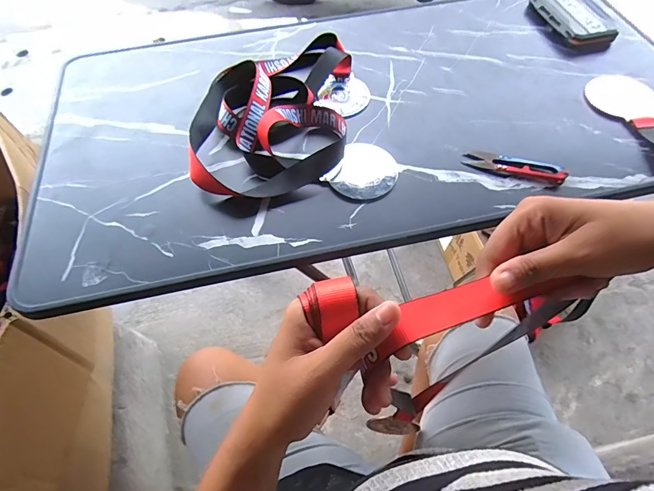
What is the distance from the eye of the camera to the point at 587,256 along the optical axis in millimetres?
233

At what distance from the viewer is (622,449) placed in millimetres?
703

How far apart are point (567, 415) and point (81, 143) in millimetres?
1126

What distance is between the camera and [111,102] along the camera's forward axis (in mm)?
494

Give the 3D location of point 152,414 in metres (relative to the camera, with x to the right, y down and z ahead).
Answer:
(-0.382, 0.371, 0.861)

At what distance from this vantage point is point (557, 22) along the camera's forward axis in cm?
54.9

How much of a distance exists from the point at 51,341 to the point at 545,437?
0.609m

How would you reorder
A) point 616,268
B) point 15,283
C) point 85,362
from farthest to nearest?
point 85,362
point 15,283
point 616,268

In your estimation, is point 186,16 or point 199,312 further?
point 186,16

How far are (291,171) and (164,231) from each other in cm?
14.2

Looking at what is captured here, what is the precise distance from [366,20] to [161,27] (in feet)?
6.151

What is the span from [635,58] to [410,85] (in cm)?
31.1

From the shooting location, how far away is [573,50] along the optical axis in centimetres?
52.9

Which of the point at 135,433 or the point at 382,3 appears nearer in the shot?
the point at 135,433

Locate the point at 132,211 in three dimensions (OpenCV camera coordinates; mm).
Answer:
(-200, -35, 404)

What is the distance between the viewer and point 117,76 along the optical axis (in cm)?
52.3

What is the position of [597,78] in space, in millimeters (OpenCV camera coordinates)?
(341, -210, 496)

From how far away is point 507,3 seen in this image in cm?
60.2

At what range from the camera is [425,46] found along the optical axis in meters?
0.545

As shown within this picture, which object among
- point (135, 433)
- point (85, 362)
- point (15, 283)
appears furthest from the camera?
point (135, 433)

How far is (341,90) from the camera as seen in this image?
495mm

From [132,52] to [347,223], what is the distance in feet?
1.369

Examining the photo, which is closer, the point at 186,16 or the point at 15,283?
the point at 15,283
